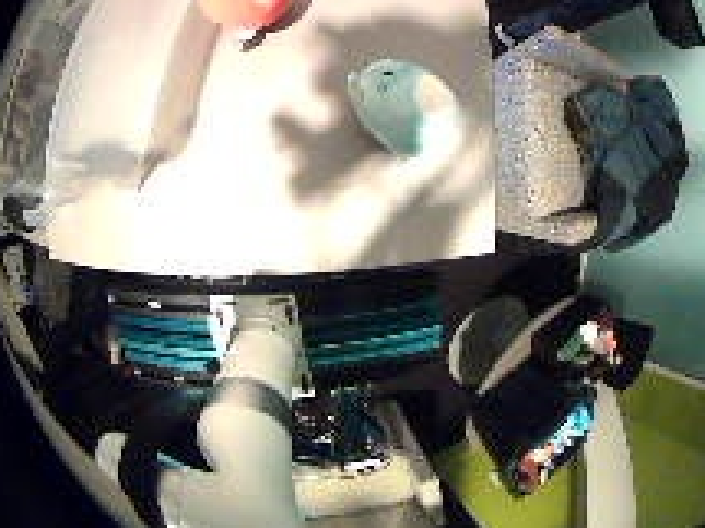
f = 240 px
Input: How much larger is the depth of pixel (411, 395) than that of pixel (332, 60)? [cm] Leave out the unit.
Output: 113.7
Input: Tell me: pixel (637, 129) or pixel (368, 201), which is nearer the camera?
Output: pixel (368, 201)
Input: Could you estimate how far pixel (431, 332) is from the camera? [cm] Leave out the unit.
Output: 42.9
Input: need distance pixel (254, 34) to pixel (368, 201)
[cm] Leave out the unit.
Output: 26.6
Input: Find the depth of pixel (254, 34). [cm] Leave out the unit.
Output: 22.0
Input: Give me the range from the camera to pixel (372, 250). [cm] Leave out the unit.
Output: 33.7
